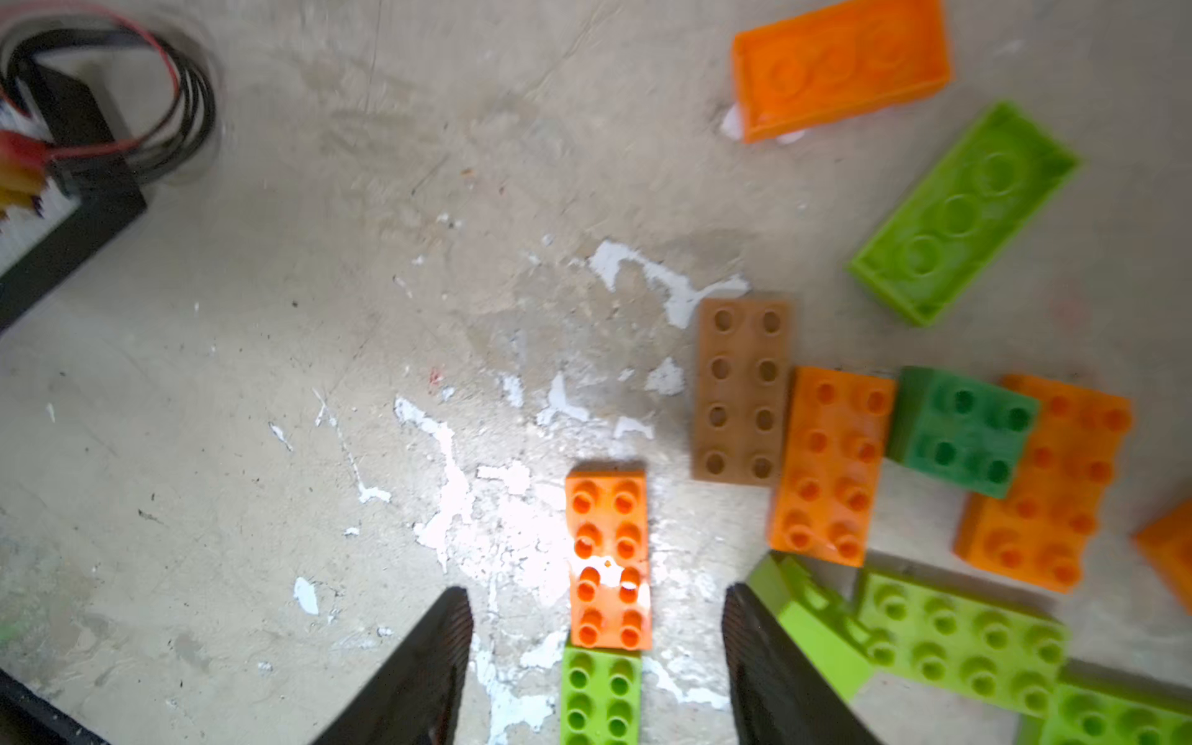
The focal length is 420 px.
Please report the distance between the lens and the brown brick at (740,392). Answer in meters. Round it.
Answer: 0.15
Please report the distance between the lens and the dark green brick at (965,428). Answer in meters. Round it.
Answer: 0.13
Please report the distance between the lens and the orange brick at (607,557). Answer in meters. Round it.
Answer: 0.16
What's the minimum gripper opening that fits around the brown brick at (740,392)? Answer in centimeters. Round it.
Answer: 3
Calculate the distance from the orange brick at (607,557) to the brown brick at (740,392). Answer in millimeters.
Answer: 78
